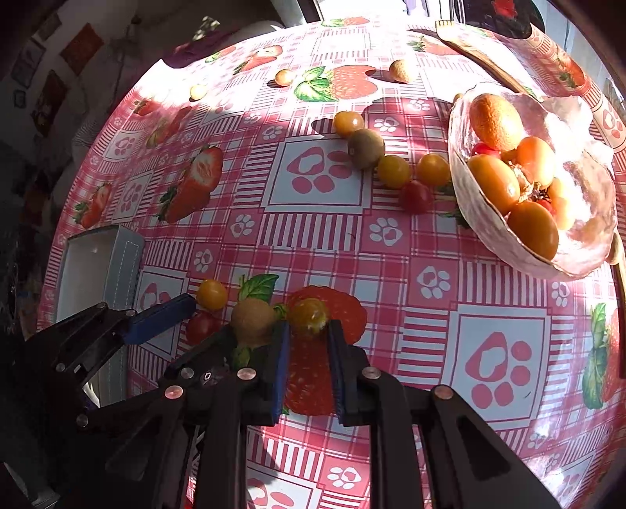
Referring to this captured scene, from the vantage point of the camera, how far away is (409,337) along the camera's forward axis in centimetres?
11.6

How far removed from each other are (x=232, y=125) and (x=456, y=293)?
247 mm

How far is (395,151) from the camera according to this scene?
0.149m

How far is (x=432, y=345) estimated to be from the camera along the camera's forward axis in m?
0.111

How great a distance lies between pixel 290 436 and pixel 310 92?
28.6cm

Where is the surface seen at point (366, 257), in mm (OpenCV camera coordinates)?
(34, -6, 135)

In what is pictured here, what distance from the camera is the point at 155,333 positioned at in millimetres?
129

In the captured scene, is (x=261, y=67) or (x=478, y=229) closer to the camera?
(x=478, y=229)

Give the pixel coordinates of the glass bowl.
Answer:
(587,251)

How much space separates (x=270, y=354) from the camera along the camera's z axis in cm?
9.2

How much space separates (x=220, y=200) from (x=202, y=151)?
0.263 feet

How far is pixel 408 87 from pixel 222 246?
0.714ft

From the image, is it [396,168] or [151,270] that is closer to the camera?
[396,168]

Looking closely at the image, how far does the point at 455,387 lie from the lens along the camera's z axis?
10.0cm

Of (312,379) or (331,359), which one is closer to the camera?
(331,359)

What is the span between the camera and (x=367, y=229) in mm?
139

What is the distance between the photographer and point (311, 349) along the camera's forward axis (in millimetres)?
130

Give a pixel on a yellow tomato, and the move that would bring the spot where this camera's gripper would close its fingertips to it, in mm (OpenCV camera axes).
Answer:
(309, 315), offset (0, -13, -13)

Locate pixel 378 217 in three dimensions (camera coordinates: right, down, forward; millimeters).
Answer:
(43, -30, 139)
